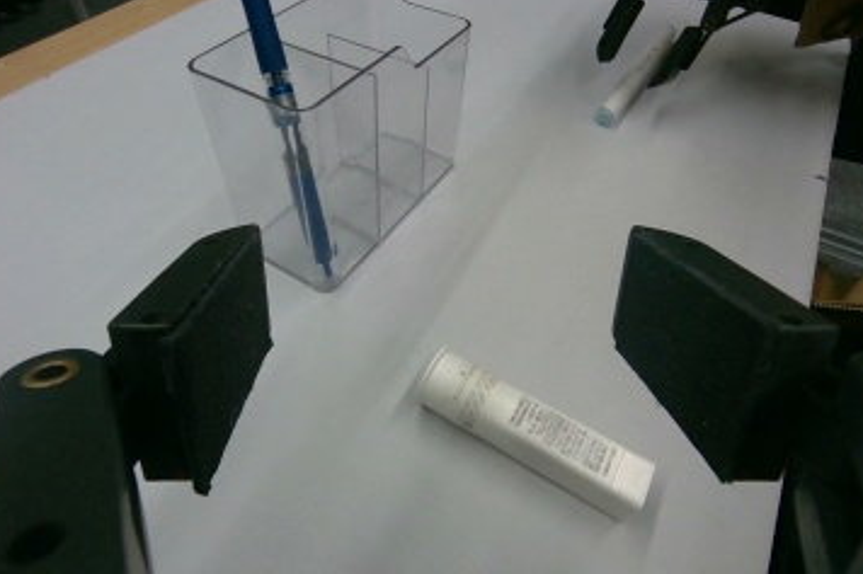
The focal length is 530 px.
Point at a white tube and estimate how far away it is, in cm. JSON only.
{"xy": [534, 432], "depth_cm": 19.2}
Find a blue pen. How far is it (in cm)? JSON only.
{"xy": [282, 107], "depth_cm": 18.2}
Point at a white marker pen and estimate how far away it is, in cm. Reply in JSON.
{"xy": [631, 88], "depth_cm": 36.3}
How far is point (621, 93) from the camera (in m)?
0.356
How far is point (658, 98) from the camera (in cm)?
37.6
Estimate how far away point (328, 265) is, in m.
0.249
